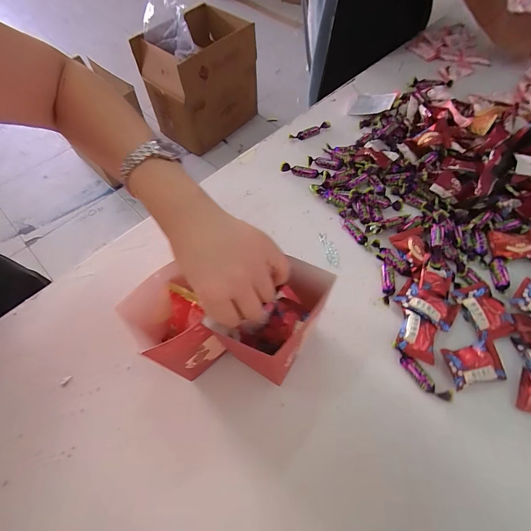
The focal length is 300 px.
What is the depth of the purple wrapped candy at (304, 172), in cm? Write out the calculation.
Edges: (280, 167), (323, 175)
True size ~ 7.7 cm
Size in the image = sqrt((323 - 280)**2 + (175 - 167)**2) = 44 px
Distance = focal length * true size / size in the image = 300 * 7.7 / 44 = 52.5 cm
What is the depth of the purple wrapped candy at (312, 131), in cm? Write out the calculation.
Edges: (290, 139), (330, 123)
True size ~ 8.4 cm
Size in the image = sqrt((330 - 290)**2 + (139 - 123)**2) = 43 px
Distance = focal length * true size / size in the image = 300 * 8.4 / 43 = 58.6 cm
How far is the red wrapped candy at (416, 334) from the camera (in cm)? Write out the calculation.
Edges: (425, 319), (412, 358)
True size ~ 5.2 cm
Size in the image = sqrt((425 - 412)**2 + (358 - 319)**2) = 41 px
Distance = focal length * true size / size in the image = 300 * 5.2 / 41 = 38.0 cm
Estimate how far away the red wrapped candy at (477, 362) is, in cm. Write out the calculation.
Edges: (449, 370), (500, 357)
True size ~ 6.4 cm
Size in the image = sqrt((500 - 449)**2 + (370 - 357)**2) = 53 px
Distance = focal length * true size / size in the image = 300 * 6.4 / 53 = 36.2 cm
